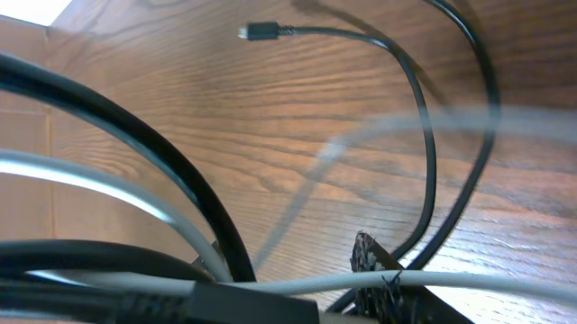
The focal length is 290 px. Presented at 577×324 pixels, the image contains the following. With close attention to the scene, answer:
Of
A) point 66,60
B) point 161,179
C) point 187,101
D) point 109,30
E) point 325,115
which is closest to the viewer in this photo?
point 325,115

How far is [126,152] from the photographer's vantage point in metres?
0.441

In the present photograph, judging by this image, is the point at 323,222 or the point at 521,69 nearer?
the point at 521,69

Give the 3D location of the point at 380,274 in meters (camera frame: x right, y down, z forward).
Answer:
(0.023, 0.028, 0.071)

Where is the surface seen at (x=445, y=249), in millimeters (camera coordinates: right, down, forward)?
(92, 51, 167)

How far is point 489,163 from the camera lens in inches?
5.99

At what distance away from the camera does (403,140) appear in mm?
180

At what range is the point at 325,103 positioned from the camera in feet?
0.706

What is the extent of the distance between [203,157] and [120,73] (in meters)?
0.252

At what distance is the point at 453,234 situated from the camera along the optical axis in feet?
0.539

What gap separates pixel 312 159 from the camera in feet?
0.735

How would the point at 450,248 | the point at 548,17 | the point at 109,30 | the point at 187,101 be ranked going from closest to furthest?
the point at 548,17
the point at 450,248
the point at 187,101
the point at 109,30

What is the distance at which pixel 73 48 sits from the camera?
591 millimetres

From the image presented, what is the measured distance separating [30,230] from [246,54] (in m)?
0.806

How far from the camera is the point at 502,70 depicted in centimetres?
14.7

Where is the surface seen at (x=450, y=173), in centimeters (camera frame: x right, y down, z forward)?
(9.3, 0.7, 16.4)

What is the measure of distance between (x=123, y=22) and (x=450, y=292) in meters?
0.516

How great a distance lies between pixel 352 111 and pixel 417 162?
5.5 cm

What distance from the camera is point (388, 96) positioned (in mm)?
185

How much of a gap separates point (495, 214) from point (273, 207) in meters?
0.157

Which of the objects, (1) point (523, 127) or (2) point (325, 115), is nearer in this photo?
(1) point (523, 127)

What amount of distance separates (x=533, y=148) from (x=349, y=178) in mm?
101

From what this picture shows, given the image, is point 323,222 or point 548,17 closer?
point 548,17
